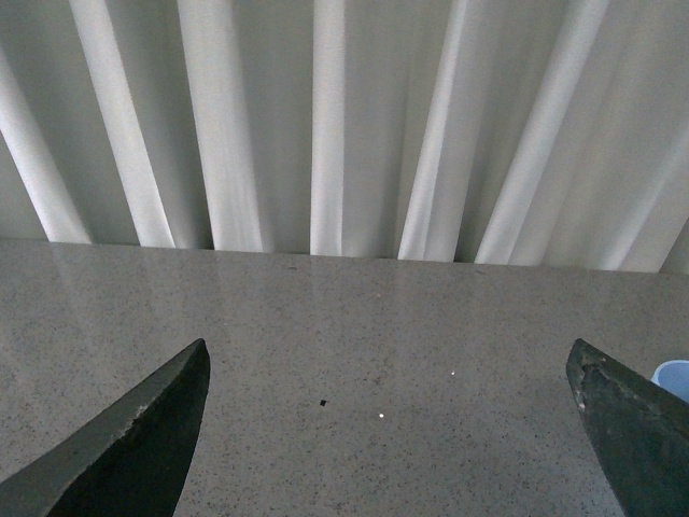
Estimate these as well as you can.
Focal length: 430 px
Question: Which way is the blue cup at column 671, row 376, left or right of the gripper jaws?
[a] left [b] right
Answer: [b] right

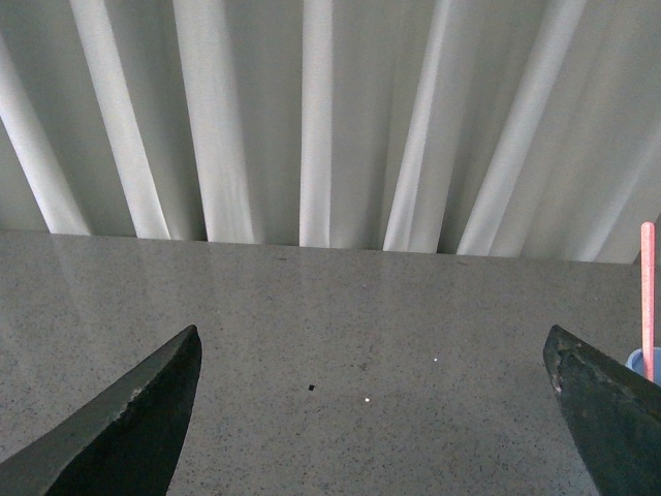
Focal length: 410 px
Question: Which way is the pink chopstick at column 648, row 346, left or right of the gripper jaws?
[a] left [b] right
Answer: [b] right

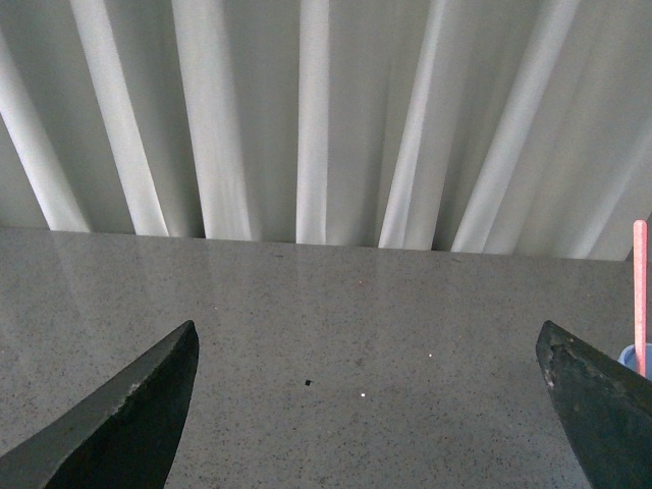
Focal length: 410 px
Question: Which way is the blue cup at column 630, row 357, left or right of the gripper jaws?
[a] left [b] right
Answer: [b] right

